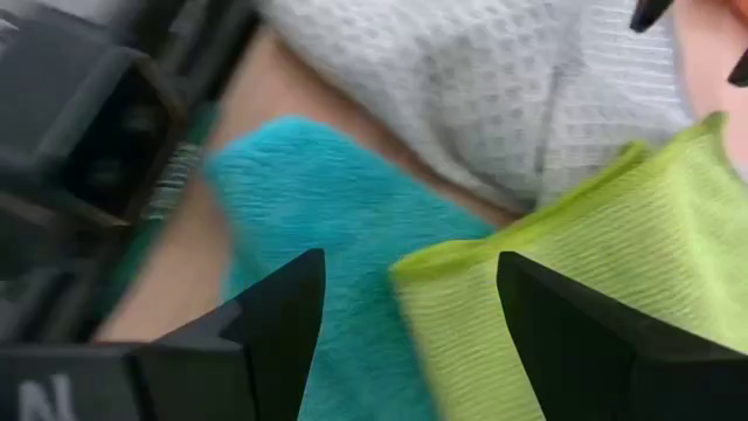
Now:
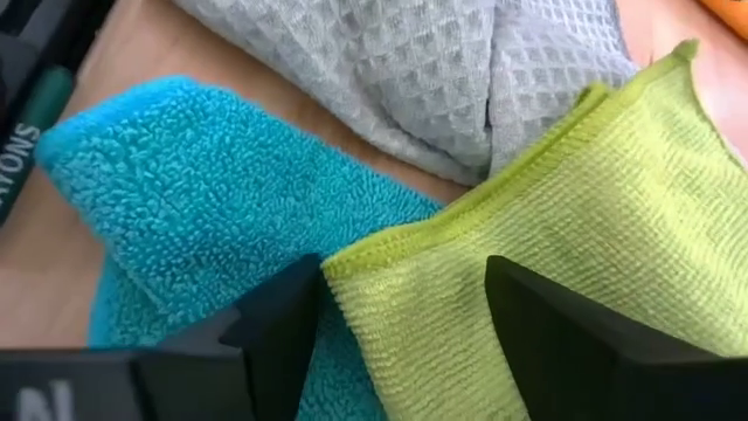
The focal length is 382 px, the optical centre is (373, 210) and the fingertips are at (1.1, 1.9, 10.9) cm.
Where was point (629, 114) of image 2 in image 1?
[661, 171]
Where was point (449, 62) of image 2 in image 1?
[511, 116]
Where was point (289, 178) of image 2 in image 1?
[370, 194]
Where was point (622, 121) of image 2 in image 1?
[654, 177]
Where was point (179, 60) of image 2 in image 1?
[295, 99]
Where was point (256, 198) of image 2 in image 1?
[344, 208]
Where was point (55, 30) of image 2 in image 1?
[210, 75]
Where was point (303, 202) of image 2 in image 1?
[379, 215]
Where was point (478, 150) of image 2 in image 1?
[529, 187]
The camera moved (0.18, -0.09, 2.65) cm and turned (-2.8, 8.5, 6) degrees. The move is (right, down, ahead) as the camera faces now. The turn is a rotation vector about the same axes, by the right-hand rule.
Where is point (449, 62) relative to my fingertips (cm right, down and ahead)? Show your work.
In image 1: (511, 116)
Lens distortion: small
Without the rotation = (511, 116) rotated by (2.8, -8.5, -6) degrees = (440, 89)
Disparity in y = 89 - 62 = 27 px
Pixels from centre = 89 - 210 = -121 px
Depth = (focal length * move down - pixels from centre * move ahead) / disparity = (382 * (-0.09) - (-121) * 2.65) / 27 = (-34.38 - (-320.65)) / 27 = 286.27 / 27 = 10.6 cm
Right of the camera = (x - centre x) * depth / focal length = (449 - 373) * 10.6 / 382 = 2.1 cm
Down from the camera = (y - centre y) * depth / focal length = (62 - 210) * 10.6 / 382 = -4.1 cm
Offset = (right, down, depth) - fingertips = (2.1, -4.1, 10.6) - (1.1, 1.9, 10.9) = (1.0, -6.0, -0.3) cm
Between the fingers? no
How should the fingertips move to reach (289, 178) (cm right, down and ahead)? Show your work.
In image 1: (370, 194)
Lens distortion: small
Without the rotation = (370, 194) rotated by (2.8, -8.5, -6) degrees = (310, 178)
Disparity in x = 310 - 289 = 21 px
Pixels from centre = 310 - 373 = -63 px
Depth = (focal length * move right - pixels from centre * move ahead) / disparity = (382 * 0.18 - (-63) * 2.65) / 21 = (68.76 - (-166.95)) / 21 = 235.71 / 21 = 11.2 cm
Right of the camera = (x - centre x) * depth / focal length = (289 - 373) * 11.2 / 382 = -2.5 cm
Down from the camera = (y - centre y) * depth / focal length = (178 - 210) * 11.2 / 382 = -0.9 cm
Offset = (right, down, depth) - fingertips = (-2.5, -0.9, 11.2) - (1.1, 1.9, 10.9) = (-3.6, -2.8, 0.3) cm
Between the fingers? no
